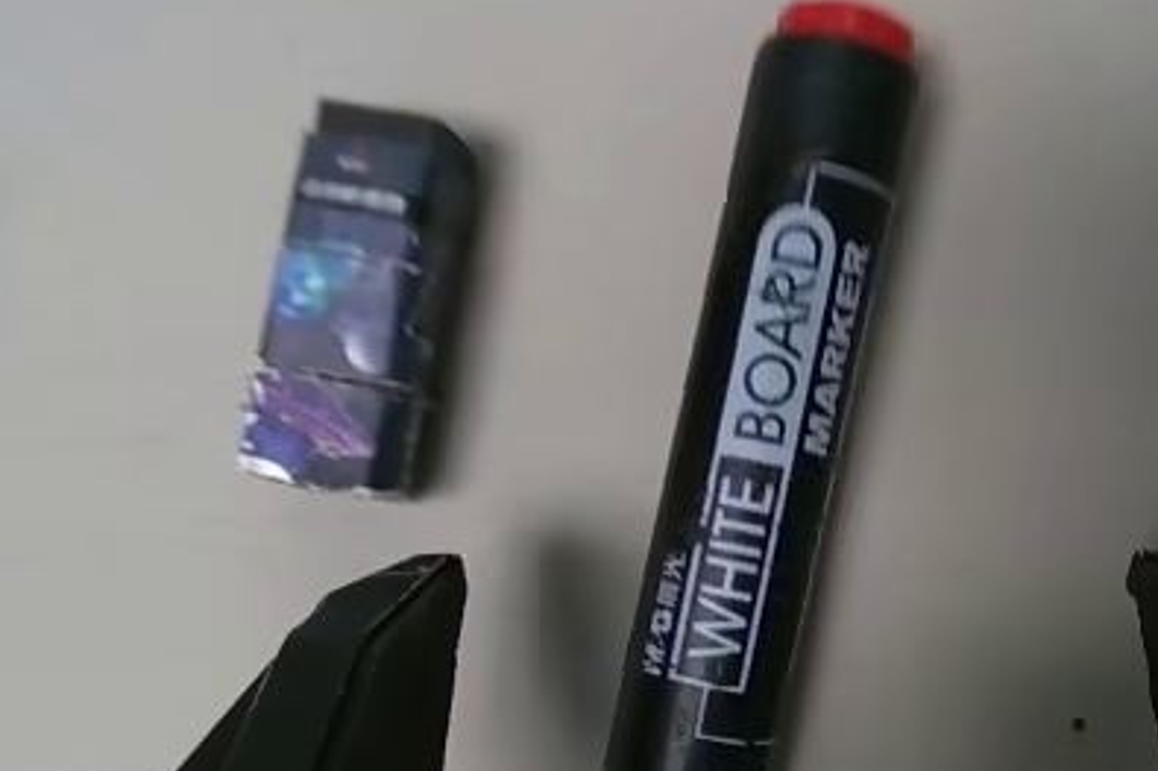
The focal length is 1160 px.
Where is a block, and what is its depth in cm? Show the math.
Position in the image: (362, 300)
Opposite edges: (328, 487), (410, 115)
Size in pixels = sqrt((410 - 328)^2 + (487 - 115)^2) = 381 px
Actual size: about 4.2 cm
Depth = focal length * actual size / size in pixels = 1160 * 4.2 / 381 = 12.8 cm
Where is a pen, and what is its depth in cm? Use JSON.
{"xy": [757, 455], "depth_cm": 12.0}
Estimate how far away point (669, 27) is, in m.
0.135
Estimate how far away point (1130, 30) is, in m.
0.130
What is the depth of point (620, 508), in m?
0.136
